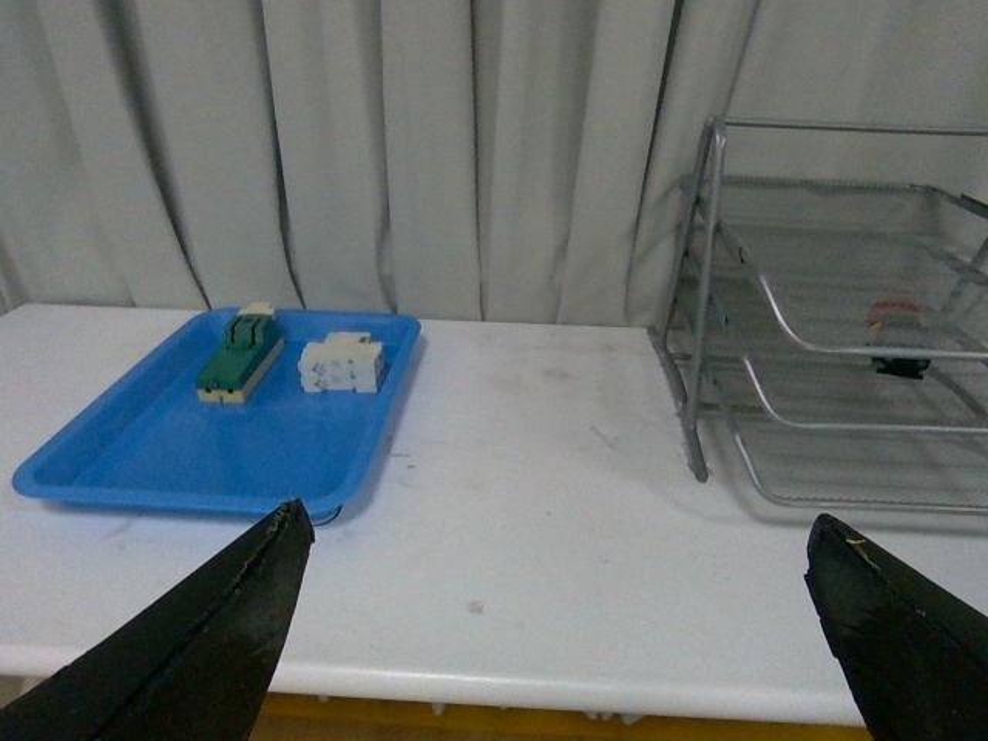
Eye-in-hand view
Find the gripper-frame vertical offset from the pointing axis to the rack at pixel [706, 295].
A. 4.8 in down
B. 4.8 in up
A. 4.8 in down
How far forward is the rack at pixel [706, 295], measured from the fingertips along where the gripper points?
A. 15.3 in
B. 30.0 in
A. 15.3 in
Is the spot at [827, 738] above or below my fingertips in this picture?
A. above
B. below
B. below
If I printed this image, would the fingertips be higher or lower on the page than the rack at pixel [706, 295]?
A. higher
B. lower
B. lower
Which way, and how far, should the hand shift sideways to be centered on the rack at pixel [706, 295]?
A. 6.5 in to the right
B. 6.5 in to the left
A. 6.5 in to the right
